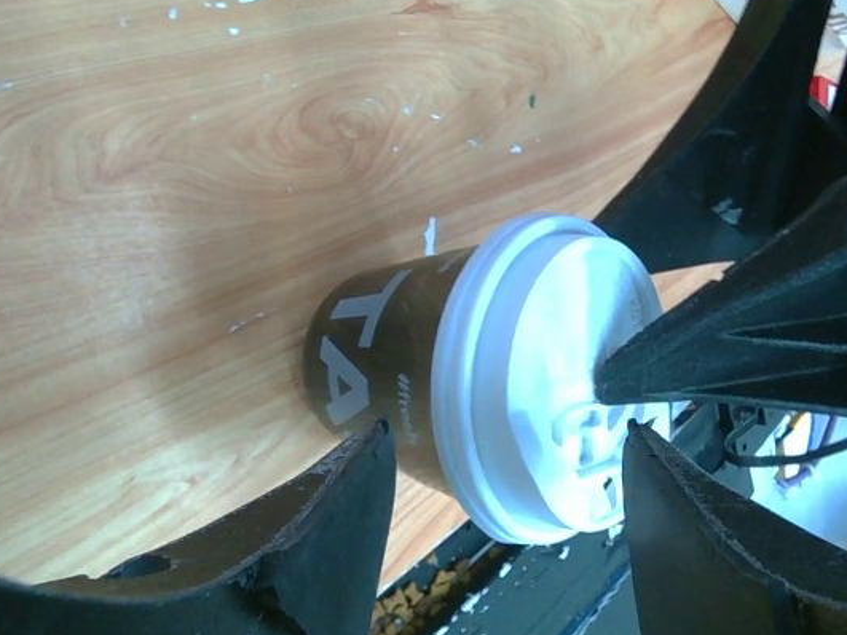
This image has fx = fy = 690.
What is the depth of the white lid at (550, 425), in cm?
17.6
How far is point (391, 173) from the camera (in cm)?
25.8
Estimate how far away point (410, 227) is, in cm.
26.7
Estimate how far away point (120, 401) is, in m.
0.20
